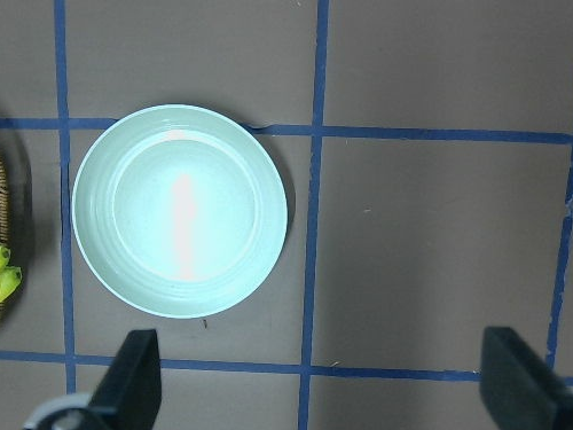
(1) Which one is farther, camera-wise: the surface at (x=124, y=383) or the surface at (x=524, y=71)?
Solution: the surface at (x=524, y=71)
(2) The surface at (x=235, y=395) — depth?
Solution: 54.7 centimetres
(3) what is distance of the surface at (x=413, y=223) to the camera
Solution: 51.2 centimetres
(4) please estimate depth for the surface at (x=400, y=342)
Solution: 53.3 centimetres
